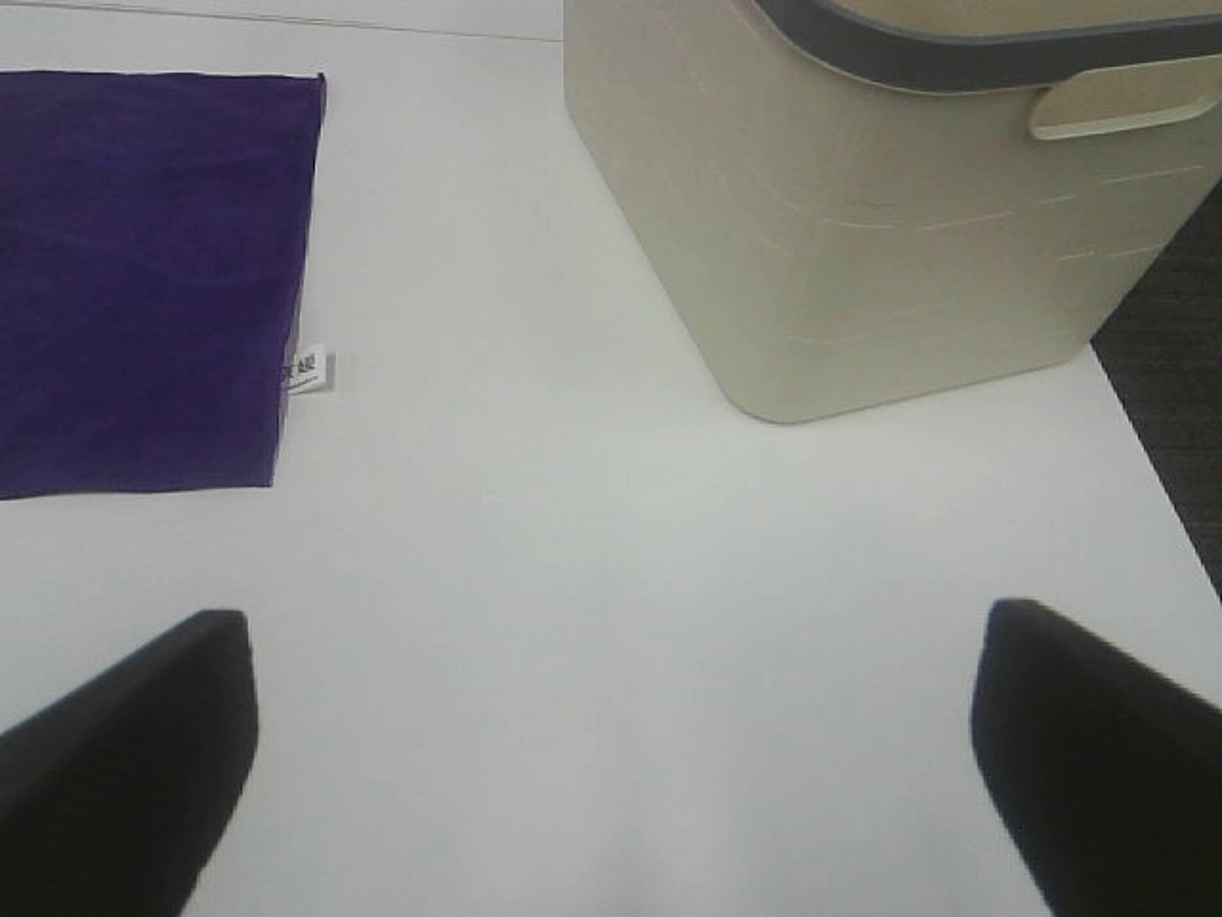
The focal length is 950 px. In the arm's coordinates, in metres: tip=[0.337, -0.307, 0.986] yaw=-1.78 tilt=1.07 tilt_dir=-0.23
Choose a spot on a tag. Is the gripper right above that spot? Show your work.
Tag: at (308, 369)
Spot straight below the gripper: below the picture
Error right in the picture ≈ -0.126 m
Error up in the picture ≈ 0.262 m
Picture right, in the arm's axes = (cos(yaw), sin(yaw)) = (cos(-1.78), sin(-1.78)) = (-0.208, -0.978)
Picture up, in the arm's axes = (-sin(yaw), cos(yaw)) = (0.978, -0.208)
Move = error right × picture right + error up × picture up = -0.126 × (-0.208, -0.978) + 0.262 × (0.978, -0.208) = (0.282, 0.069) m
Target = tip + move = (0.337, -0.307) + (0.282, 0.069) = (0.619, -0.238) m
Length of the move = √(0.282² + 0.069²) = 0.290 m
Lined up (within 0.02 m)? 0.290 ≥ 0.02, so no
